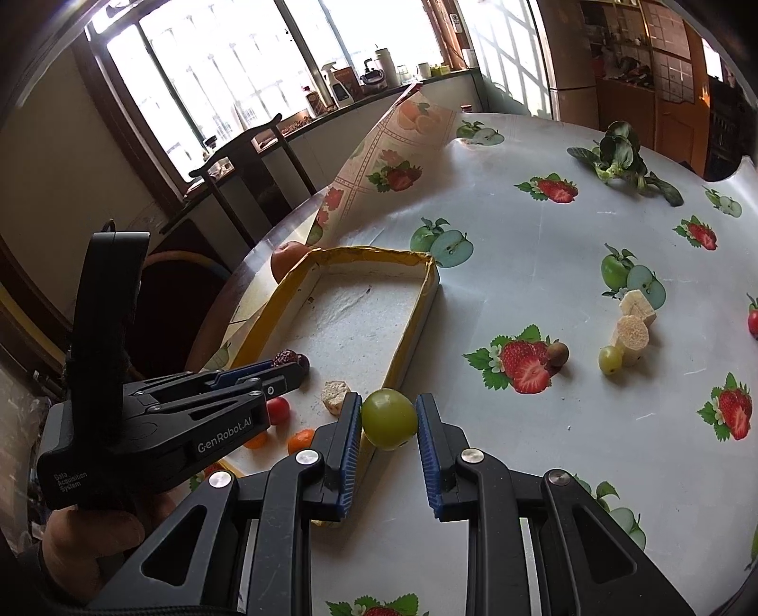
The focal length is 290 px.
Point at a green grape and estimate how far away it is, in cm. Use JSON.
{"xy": [389, 417], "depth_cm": 11.0}
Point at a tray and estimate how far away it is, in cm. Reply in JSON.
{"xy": [407, 331], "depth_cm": 26.4}
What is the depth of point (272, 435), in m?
0.283
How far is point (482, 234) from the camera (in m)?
0.349
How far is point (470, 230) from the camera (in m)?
0.359
